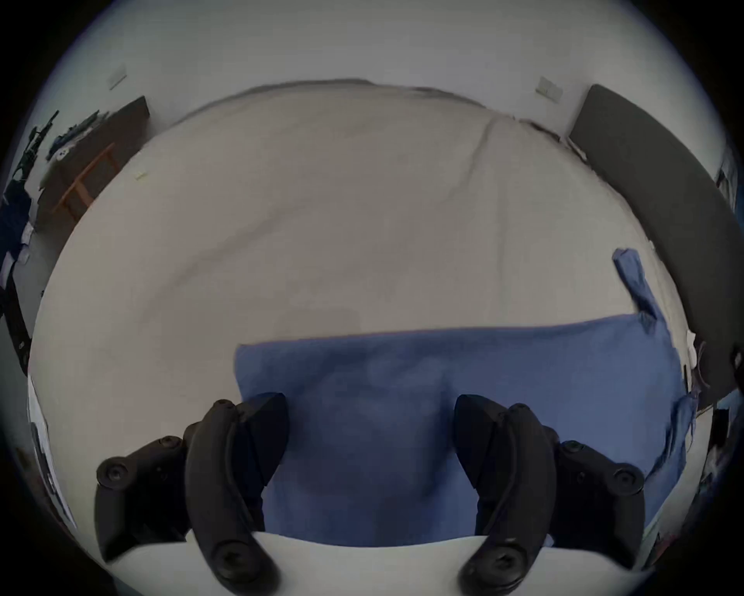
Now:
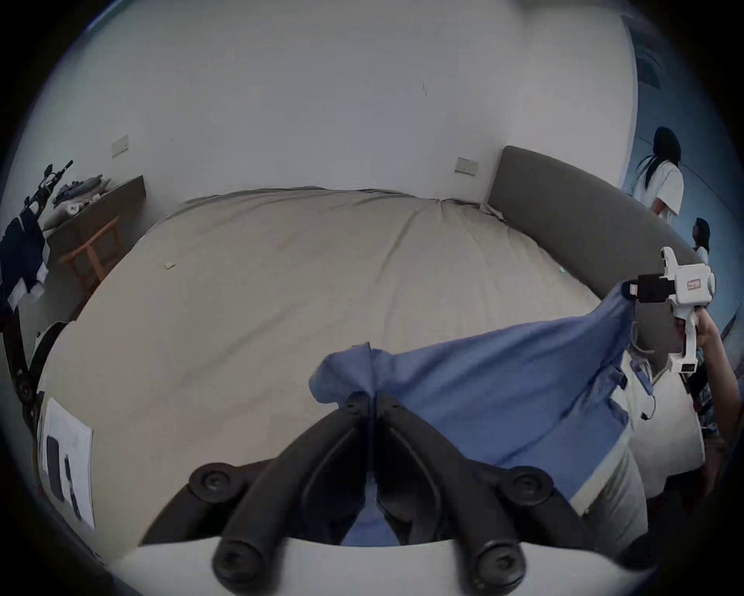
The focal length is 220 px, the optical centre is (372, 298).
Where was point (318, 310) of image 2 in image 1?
[345, 214]
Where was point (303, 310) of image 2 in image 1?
[307, 213]
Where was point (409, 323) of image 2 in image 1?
[544, 273]
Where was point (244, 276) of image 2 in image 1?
[218, 163]
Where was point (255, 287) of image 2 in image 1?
[227, 176]
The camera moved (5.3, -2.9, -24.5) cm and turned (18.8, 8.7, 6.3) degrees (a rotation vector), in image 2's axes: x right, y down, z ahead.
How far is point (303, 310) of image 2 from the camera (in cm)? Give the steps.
In image 1: (307, 213)
Lens distortion: small
Without the rotation = (307, 213) rotated by (-18.8, -8.7, -6.3) degrees = (269, 296)
Shift in x = 269 − 303 = -34 px
Pixels from centre = 269 − 372 = -103 px
Depth = (focal length × move right − pixels from centre × move ahead) / shift = (220 × 5.3 − (-103) × (-24.5)) / (-34) = (1166 − 2523.5) / (-34) = -1357.5 / (-34) = 39.9 cm
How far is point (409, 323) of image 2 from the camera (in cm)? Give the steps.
In image 1: (544, 273)
Lens distortion: too large to triangulate
Depth by eye ≈ 42.1 cm
